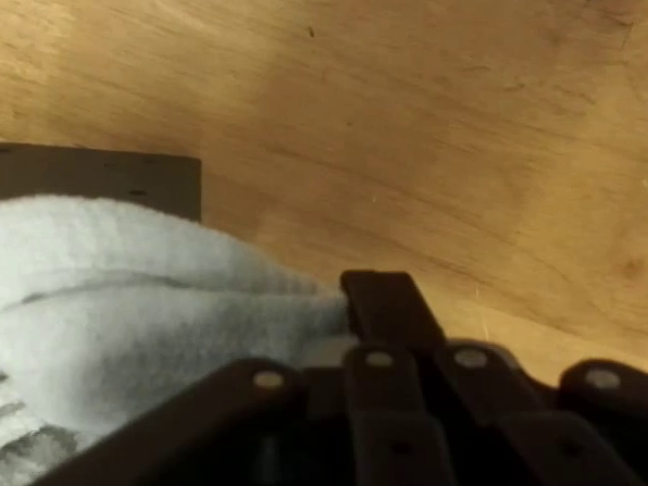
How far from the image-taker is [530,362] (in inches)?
12.97

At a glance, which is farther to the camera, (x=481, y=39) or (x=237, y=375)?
(x=481, y=39)

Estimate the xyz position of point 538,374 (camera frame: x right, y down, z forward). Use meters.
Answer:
(0.084, 0.052, 0.331)

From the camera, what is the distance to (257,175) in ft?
0.958

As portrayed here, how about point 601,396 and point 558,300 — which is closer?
point 601,396

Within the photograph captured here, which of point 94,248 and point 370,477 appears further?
point 94,248

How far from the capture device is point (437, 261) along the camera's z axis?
31.2 centimetres

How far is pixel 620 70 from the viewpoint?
30.1 centimetres

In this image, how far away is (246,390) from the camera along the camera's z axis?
11.1 cm

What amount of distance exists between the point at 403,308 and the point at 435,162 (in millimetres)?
164

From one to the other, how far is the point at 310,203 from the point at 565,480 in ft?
0.703

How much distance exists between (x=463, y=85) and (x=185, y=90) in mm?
101

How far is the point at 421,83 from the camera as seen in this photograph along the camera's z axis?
0.957 feet

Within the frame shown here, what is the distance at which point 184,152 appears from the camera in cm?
28.5

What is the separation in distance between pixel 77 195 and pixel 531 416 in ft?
0.510

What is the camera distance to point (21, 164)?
0.805 ft

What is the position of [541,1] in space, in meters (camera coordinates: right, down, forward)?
(0.076, -0.086, 0.290)
